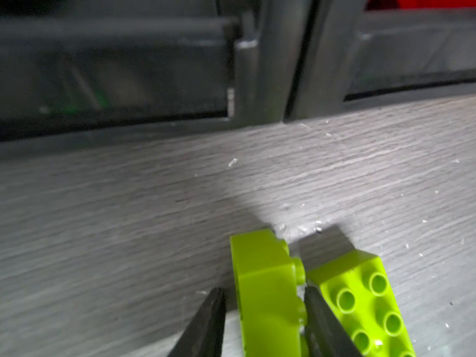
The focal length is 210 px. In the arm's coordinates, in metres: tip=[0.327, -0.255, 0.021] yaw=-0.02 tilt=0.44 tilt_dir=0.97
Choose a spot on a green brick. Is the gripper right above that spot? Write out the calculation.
Green brick: pixel (266, 311)
Spot straight below the gripper: (259, 303)
Error right in the image ≈ -0.003 m
Error up in the image ≈ 0.012 m (as if seen from straight overhead; perspective puts the point's pixel below the landing spot)
Image right, in the arm's axes = (cos(yaw), sin(yaw)) = (cos(-0.02), sin(-0.02)) = (1.000, -0.020)
Image up, in the arm's axes = (-sin(yaw), cos(yaw)) = (0.020, 1.000)
Move = error right × image right + error up × image up = -0.003 × (1.000, -0.020) + 0.012 × (0.020, 1.000) = (-0.003, 0.012) m
New position = tip + move = (0.327, -0.255) + (-0.003, 0.012) = (0.324, -0.243) m
Length of the move = √((-0.003)² + 0.012²) = 0.012 m
Lined up (within 0.02 m)? 0.012 < 0.02, so yes
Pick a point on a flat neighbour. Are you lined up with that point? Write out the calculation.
Flat neighbour: pixel (368, 307)
Spot straight below the gripper: (259, 303)
Error right in the image ≈ 0.044 m
Error up in the image ≈ 0.000 m
Image right, in the arm's axes = (cos(yaw), sin(yaw)) = (cos(-0.02), sin(-0.02)) = (1.000, -0.020)
Image up, in the arm's axes = (-sin(yaw), cos(yaw)) = (0.020, 1.000)
Move = error right × image right + error up × image up = 0.044 × (1.000, -0.020) + 0.000 × (0.020, 1.000) = (0.044, -0.001) m
New position = tip + move = (0.327, -0.255) + (0.044, -0.001) = (0.371, -0.256) m
Length of the move = √(0.044² + (-0.001)²) = 0.044 m
Lined up (within 0.02 m)? 0.044 ≥ 0.02, so no
